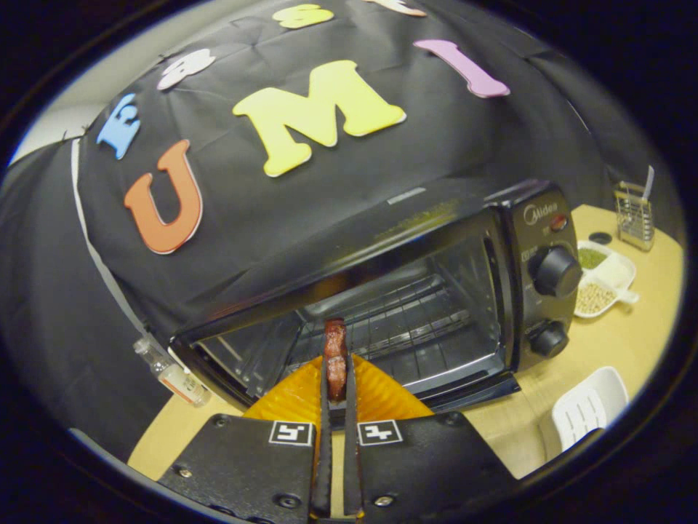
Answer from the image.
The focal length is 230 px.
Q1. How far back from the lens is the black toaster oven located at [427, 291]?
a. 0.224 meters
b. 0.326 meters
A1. b

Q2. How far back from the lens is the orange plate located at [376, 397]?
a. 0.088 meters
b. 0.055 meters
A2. a

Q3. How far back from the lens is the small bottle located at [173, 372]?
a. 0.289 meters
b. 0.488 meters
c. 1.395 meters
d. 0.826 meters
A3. a

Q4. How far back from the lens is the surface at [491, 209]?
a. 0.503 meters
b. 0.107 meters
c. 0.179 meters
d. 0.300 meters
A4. b

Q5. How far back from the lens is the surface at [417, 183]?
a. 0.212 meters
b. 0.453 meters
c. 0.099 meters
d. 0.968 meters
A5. b

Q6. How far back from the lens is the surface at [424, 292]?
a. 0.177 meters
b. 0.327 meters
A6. b

